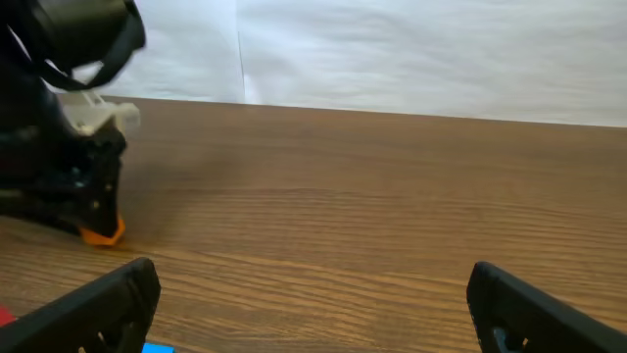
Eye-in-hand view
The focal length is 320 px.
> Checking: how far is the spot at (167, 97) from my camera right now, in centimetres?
66.7 centimetres
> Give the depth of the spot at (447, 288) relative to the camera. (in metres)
0.289 metres
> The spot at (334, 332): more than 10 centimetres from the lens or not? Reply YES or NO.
YES
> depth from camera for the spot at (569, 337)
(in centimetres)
6.3 centimetres
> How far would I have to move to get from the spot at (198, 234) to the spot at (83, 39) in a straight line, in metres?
0.205 metres
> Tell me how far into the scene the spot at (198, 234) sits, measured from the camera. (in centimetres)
34.4 centimetres
